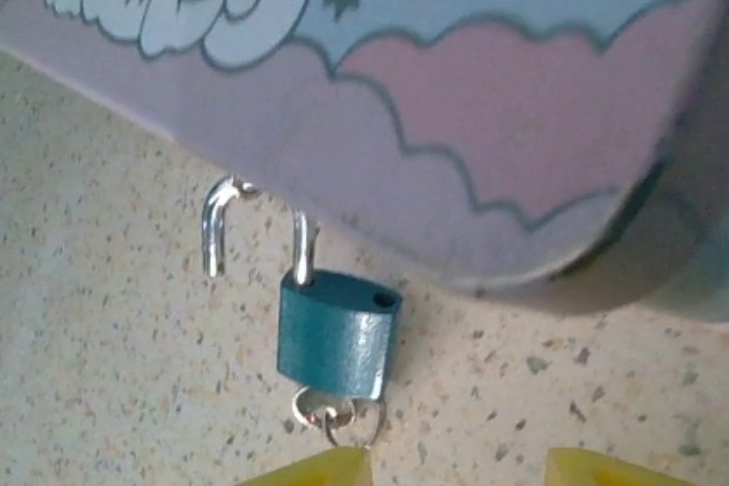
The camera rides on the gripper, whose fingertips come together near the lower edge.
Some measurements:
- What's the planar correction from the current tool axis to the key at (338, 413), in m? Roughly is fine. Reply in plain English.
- To center the key at (338, 413) on the tool axis, the gripper moves 0.03 meters left and 0.04 meters down.
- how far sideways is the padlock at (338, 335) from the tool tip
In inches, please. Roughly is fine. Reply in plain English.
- Centering the tool tip on the padlock at (338, 335) calls for a sideways translation of 1 inch left.
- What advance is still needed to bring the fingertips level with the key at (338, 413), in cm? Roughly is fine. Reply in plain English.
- The approach-axis offset between the TCP and the key at (338, 413) is 5 centimeters.
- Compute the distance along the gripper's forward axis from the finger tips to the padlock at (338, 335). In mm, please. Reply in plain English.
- Ignoring sideways offset, the padlock at (338, 335) is ahead of the fingertips along the gripper's pointing direction by 45 millimeters.
